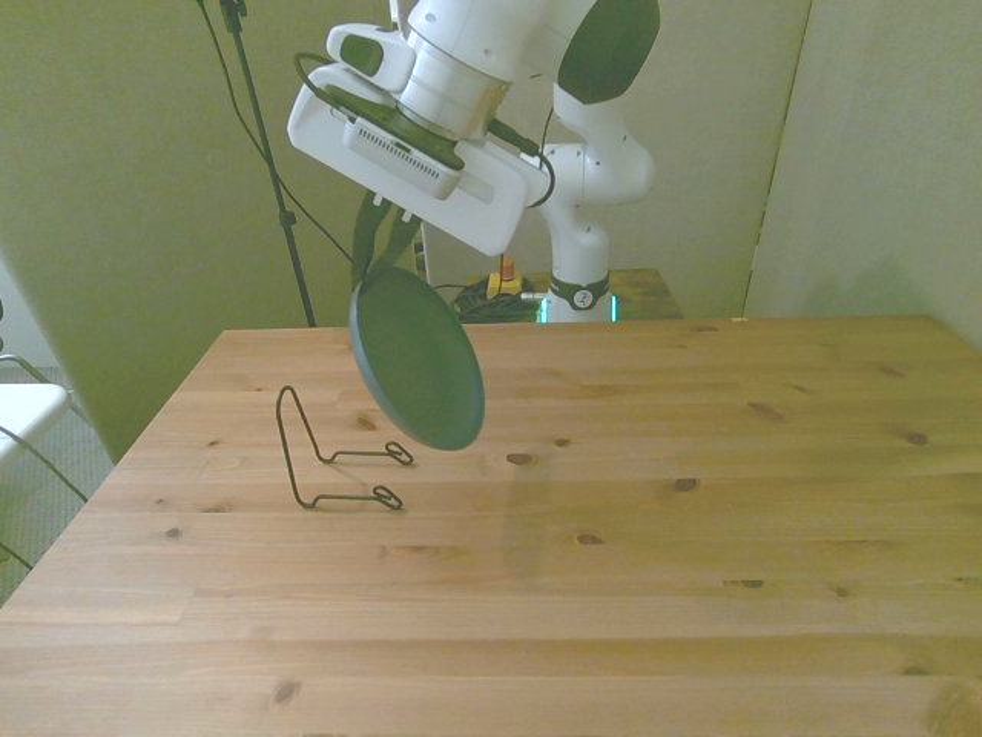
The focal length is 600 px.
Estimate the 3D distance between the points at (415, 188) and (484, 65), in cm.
11.1
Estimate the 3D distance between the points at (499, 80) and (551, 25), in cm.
7.2
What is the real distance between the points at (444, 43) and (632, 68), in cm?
16.4
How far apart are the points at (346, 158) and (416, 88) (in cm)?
9.3
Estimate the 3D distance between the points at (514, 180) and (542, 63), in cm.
10.5
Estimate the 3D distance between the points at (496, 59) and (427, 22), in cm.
5.2
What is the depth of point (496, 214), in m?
0.488
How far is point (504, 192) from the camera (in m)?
0.477
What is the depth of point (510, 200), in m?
0.480
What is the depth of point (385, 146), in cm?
47.5
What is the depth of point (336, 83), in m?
0.454
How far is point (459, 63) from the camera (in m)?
0.412
